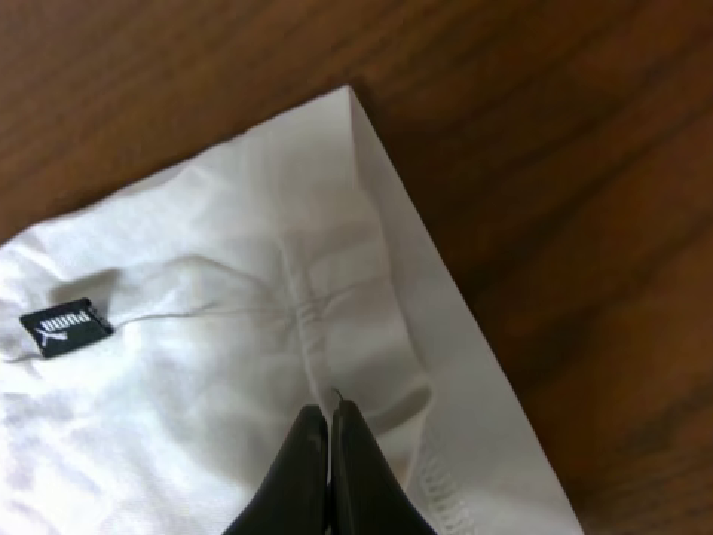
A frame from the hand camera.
Prompt: Looking at this photo, what's the depth of point <560, 266>?
Response: About 0.102 m.

Prompt: the depth at point <670, 498>?
Response: Looks like 0.096 m.

Prompt: How far back from the lens is point <507, 220>?
Response: 0.104 m from the camera.

Prompt: how far point <366, 320> from point <624, 37>
Response: My estimate is 0.079 m.

Prompt: What depth does the camera see point <150, 418> at?
Response: About 0.112 m from the camera.

Prompt: Estimate how far point <560, 266> lies from point <507, 220> in the physical scene.
Response: They're about 0.014 m apart.

